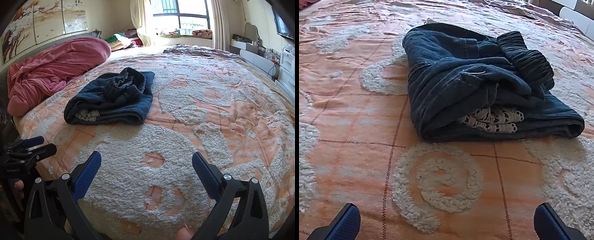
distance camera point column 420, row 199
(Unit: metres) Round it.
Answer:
~0.13 m
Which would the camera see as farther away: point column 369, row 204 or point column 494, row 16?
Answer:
point column 494, row 16
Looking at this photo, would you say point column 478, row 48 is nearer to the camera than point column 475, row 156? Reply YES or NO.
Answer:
NO
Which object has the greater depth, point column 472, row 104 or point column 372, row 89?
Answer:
point column 372, row 89
